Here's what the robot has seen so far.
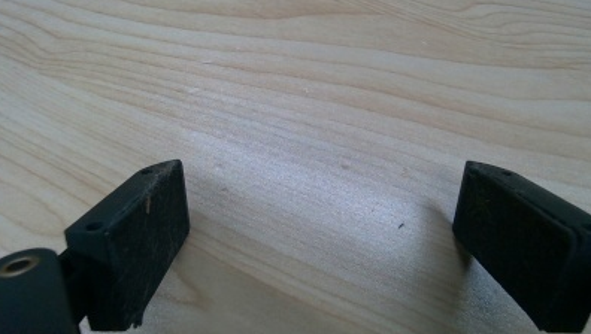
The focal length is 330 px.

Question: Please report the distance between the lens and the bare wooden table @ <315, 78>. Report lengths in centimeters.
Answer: ~12.5cm

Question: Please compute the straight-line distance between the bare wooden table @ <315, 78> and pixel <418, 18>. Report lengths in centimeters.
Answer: ~5.8cm

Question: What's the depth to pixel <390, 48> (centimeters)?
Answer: ~13.3cm

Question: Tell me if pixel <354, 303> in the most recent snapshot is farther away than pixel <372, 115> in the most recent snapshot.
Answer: no

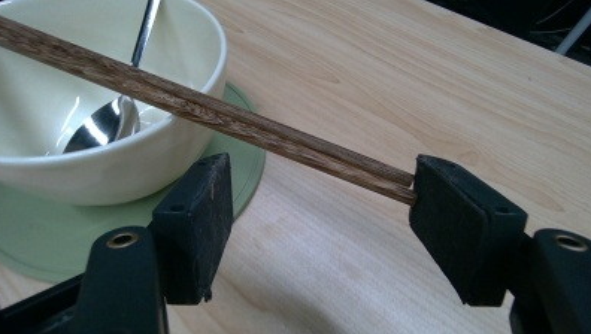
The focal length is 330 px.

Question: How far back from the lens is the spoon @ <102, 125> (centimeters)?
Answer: ~16.2cm

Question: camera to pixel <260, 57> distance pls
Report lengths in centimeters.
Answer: ~25.4cm

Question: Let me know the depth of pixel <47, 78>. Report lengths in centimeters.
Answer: ~17.1cm

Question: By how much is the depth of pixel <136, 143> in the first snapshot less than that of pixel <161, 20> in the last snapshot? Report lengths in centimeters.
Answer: 6.3cm

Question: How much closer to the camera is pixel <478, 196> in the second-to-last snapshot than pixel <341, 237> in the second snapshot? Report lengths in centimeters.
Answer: 8.7cm

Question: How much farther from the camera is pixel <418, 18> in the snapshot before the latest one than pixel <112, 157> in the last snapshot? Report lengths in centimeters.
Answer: 3.2cm

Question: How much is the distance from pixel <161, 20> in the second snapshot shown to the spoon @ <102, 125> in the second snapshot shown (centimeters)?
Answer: ~6.6cm

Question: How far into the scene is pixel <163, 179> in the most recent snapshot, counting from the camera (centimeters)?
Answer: ~14.2cm

